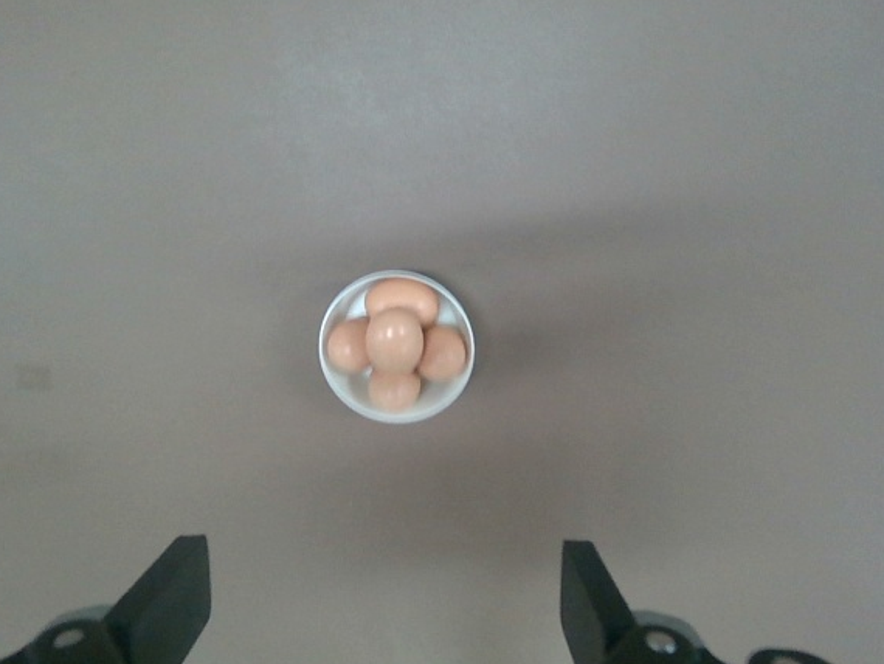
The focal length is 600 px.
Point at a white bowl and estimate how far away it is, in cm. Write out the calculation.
Location: (438, 396)
Edge pixels: (397, 270), (397, 422)
Size in pixels = 422 - 270 = 152 px
Actual size ≈ 12.1 cm
Depth = focal length * actual size / size in pixels = 600 * 12.1 / 152 = 47.8 cm
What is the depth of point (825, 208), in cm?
46.1
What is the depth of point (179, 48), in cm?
45.1
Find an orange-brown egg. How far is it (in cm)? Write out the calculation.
Location: (445, 356)
Edge pixels: (442, 326), (442, 380)
Size in pixels = 380 - 326 = 54 px
Actual size ≈ 4.2 cm
Depth = focal length * actual size / size in pixels = 600 * 4.2 / 54 = 46.7 cm
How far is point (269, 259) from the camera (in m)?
0.493
